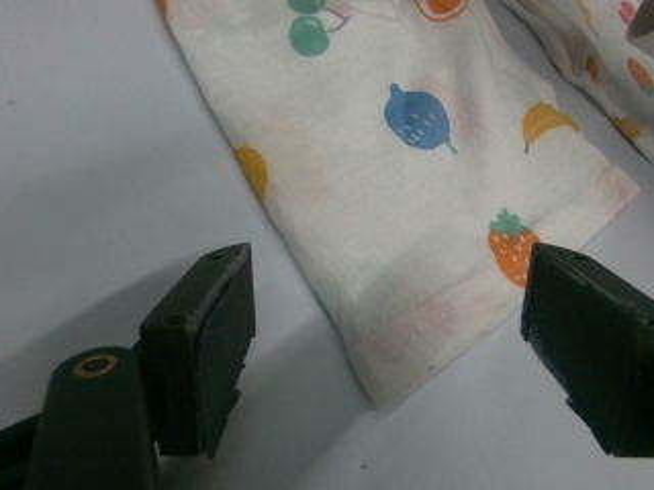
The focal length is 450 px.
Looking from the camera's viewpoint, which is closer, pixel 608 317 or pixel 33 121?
pixel 608 317

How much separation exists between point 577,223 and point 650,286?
45 mm

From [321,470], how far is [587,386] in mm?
62

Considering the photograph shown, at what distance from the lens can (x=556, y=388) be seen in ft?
0.46

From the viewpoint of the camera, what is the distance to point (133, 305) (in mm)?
105

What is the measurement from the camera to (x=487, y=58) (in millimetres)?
186

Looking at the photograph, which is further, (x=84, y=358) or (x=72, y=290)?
(x=72, y=290)

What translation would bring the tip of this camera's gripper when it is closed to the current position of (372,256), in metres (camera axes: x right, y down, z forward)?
(-0.002, -0.004, 0.019)

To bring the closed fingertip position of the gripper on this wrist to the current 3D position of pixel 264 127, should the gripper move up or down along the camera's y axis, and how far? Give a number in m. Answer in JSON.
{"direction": "up", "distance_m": 0.044}

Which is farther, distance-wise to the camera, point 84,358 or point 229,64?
point 229,64

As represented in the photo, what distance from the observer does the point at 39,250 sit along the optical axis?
10.3 cm

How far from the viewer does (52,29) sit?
0.419ft

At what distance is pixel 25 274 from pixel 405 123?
12.3cm

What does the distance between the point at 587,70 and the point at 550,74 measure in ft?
0.06

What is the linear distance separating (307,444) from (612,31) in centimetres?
30.0

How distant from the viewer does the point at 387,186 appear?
0.477 feet

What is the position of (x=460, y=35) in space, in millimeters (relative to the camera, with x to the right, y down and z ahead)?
(57, -89, 185)

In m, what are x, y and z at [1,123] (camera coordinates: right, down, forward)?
(-0.079, -0.030, 0.112)

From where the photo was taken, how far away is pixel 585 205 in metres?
0.18

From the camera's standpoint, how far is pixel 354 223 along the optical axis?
0.13 m

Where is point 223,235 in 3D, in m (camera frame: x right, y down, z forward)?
(-0.027, -0.002, 0.120)

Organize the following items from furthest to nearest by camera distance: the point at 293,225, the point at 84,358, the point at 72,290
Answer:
the point at 293,225 > the point at 72,290 > the point at 84,358

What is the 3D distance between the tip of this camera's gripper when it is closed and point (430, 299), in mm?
26

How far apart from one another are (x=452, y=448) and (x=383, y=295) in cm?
4.5

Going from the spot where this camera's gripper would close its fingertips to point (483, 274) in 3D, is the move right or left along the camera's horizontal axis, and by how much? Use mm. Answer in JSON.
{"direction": "right", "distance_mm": 36}

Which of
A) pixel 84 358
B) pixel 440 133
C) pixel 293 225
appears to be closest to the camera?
pixel 84 358

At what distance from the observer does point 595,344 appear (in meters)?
0.07
